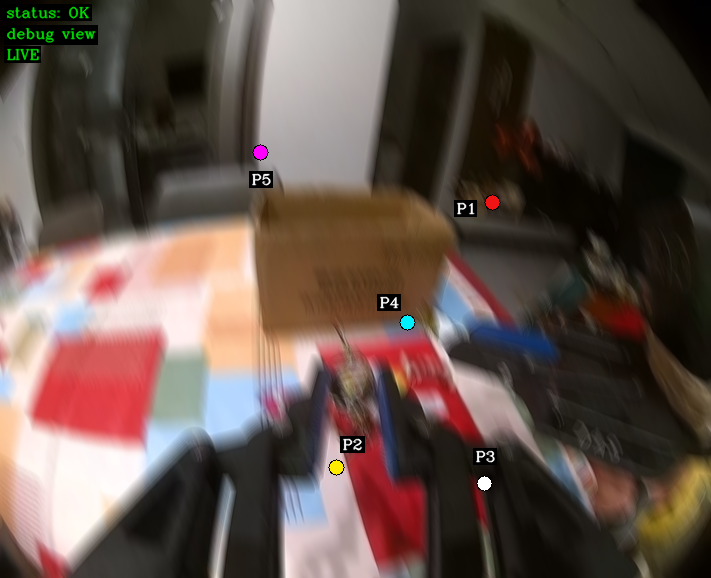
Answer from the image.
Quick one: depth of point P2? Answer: Point P2 appears at a camera distance of 227 mm.
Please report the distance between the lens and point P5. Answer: Point P5 lies at roughly 1126 mm from the camera.
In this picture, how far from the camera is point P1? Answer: Point P1 lies at roughly 2072 mm from the camera.
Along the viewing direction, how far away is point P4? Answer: The scene depth at point P4 is 381 mm.
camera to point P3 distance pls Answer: The range from the camera to point P3 is 61 mm.
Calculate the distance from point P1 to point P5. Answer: Measured in 3D, the distance from point P1 to point P5 is 1944 mm.
